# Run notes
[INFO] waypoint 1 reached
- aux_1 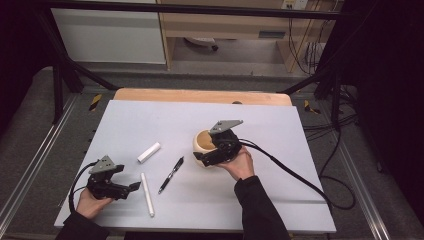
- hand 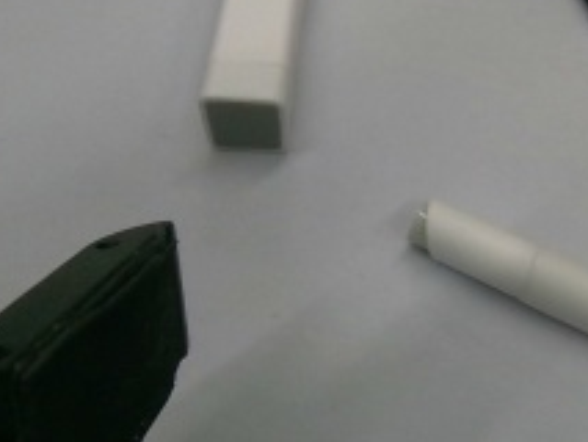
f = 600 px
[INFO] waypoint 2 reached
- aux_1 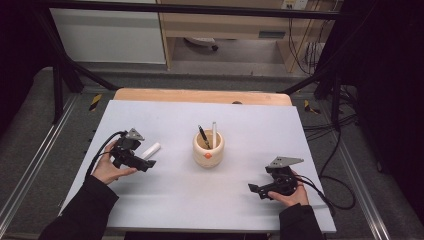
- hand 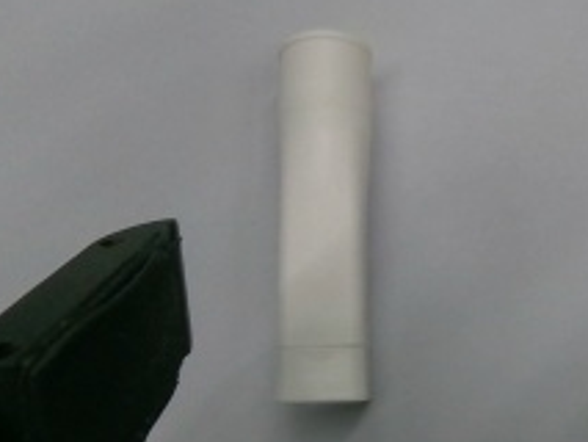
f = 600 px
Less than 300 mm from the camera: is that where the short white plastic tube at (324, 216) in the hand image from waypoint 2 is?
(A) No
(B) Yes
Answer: B
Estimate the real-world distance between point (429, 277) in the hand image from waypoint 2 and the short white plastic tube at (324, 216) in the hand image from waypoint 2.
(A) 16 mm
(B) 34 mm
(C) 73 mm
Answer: B
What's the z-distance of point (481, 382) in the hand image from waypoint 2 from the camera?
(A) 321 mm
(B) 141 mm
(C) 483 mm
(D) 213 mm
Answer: B
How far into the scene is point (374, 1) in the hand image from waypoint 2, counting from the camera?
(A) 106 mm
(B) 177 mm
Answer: B
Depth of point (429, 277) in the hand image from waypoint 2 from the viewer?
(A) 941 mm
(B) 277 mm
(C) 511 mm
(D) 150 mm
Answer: D
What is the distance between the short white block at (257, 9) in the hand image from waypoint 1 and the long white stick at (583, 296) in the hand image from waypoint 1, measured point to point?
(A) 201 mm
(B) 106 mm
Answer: B
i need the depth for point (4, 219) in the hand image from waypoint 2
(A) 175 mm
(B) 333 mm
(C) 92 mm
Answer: A
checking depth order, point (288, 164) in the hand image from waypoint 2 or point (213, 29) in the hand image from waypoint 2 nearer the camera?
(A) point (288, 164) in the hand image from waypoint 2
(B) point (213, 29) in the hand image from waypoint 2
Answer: A
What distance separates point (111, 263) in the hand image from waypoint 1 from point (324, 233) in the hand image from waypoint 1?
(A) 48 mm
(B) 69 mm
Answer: B
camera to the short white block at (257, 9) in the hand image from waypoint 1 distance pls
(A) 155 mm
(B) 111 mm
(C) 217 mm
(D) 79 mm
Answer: A
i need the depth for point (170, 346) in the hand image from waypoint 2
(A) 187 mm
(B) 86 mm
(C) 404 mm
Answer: B
